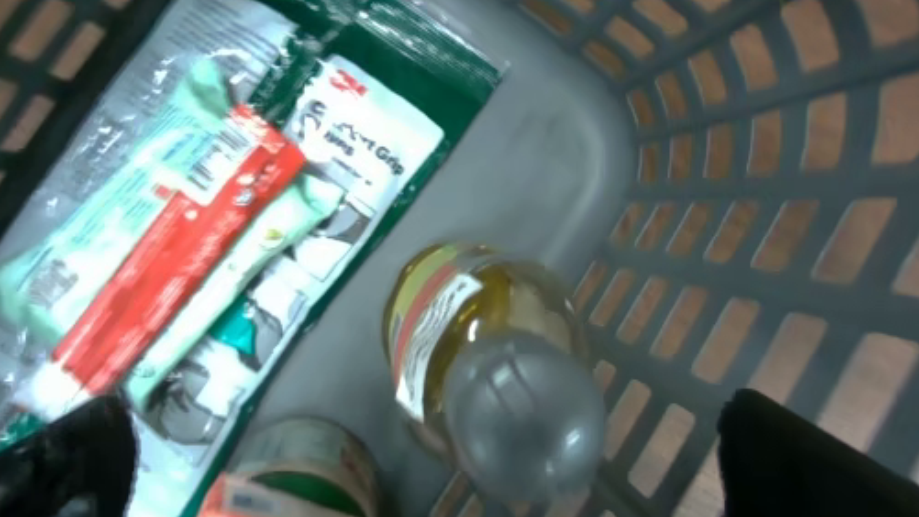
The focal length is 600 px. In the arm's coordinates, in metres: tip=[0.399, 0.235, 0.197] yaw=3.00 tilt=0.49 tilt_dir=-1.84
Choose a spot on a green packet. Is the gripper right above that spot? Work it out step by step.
Green packet: pixel (85, 246)
Spot straight below the gripper: (410, 361)
Error right in the image ~ -0.121 m
Error up in the image ~ 0.024 m
Image right, in the arm's axes = (cos(yaw), sin(yaw)) = (cos(3.00), sin(3.00)) = (-0.990, 0.141)
Image up, in the arm's axes = (-sin(yaw), cos(yaw)) = (-0.141, -0.990)
Move = error right * image right + error up * image up = -0.121 * (-0.990, 0.141) + 0.024 * (-0.141, -0.990) = (0.116, -0.041) m
New position = tip + move = (0.399, 0.235) + (0.116, -0.041) = (0.515, 0.194) m
Length of the move = sqrt(0.116**2 + (-0.041)**2) = 0.123 m
Lined up (within 0.02 m)? 0.123 >= 0.02, so no
